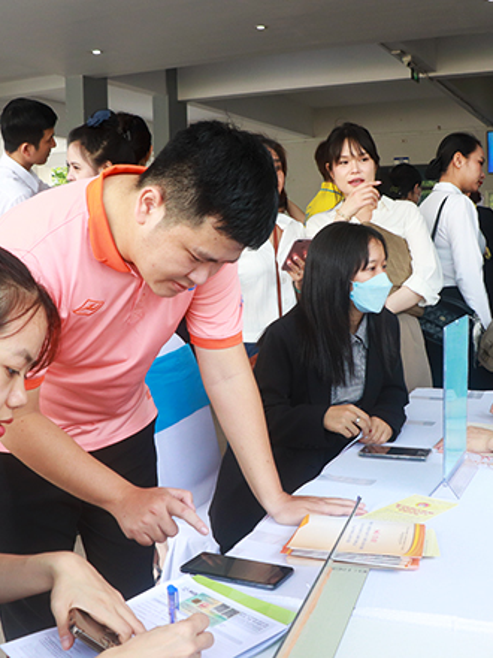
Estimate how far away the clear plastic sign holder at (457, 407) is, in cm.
137.6
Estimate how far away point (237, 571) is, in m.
1.016
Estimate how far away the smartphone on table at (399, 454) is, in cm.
162.6
